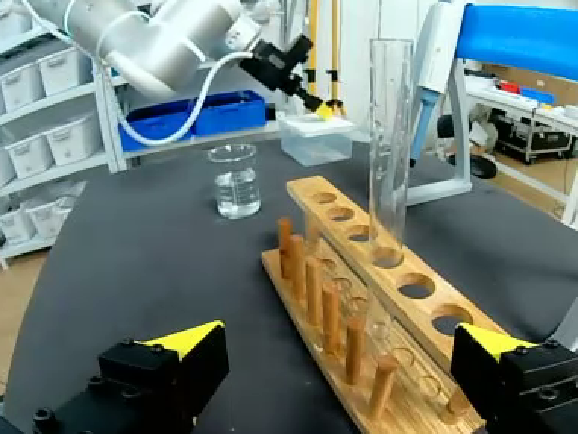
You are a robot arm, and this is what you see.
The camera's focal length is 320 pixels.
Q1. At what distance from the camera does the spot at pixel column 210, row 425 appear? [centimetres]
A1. 17.7

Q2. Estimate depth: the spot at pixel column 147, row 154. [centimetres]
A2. 198.3

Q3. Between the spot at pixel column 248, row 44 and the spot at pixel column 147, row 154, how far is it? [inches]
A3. 69.7

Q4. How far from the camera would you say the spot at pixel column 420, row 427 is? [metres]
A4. 0.147

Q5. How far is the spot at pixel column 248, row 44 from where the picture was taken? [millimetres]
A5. 458

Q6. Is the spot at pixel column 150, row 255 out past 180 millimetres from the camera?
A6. Yes.

